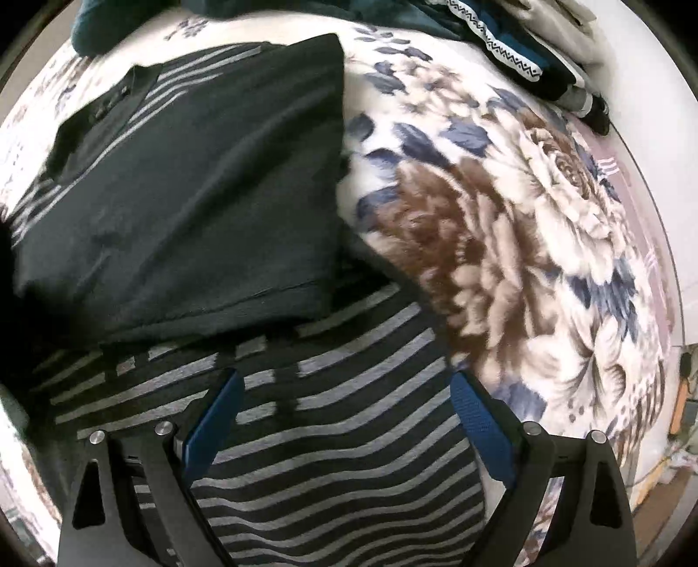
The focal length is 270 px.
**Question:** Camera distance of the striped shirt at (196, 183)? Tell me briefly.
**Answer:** Approximately 13.1 cm.

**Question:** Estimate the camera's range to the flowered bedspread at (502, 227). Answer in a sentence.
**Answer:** It's about 17.4 cm away.

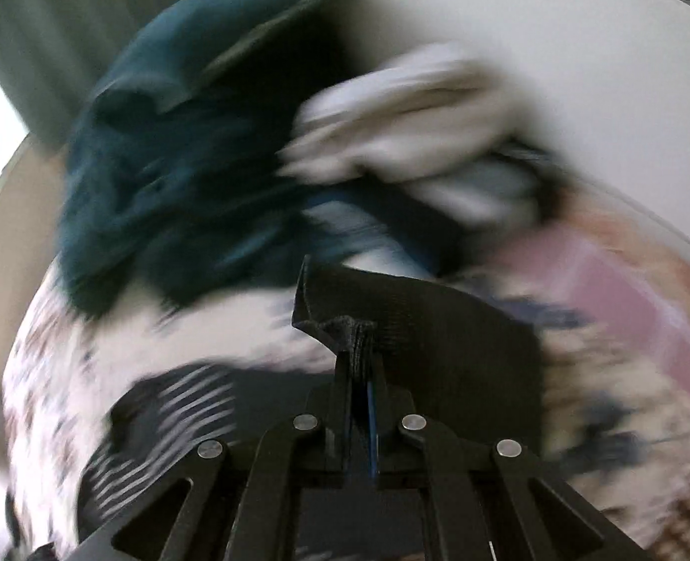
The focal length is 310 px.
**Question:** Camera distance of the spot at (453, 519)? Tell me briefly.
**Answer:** Approximately 4.2 cm.

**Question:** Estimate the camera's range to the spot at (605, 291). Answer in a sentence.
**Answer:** It's about 16.8 cm away.

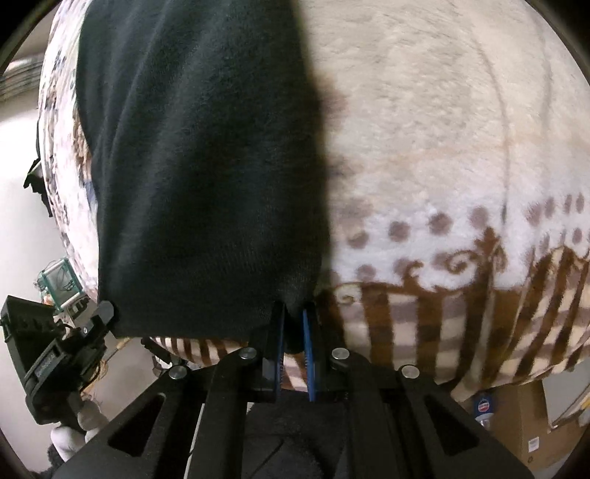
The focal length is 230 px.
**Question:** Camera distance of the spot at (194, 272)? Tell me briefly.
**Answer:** Approximately 11.1 cm.

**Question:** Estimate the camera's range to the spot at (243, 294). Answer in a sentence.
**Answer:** It's about 10.7 cm away.

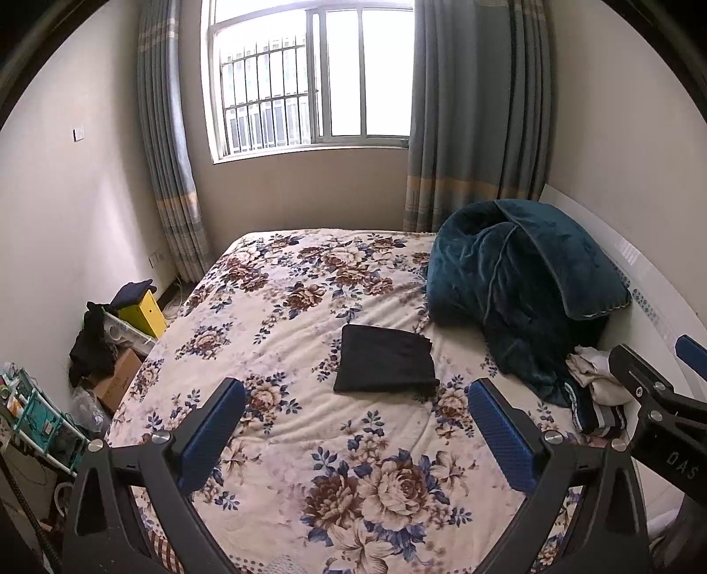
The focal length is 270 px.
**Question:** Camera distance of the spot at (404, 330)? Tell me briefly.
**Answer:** Approximately 94.3 cm.

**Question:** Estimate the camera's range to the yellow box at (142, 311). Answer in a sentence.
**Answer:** It's about 120.3 cm away.

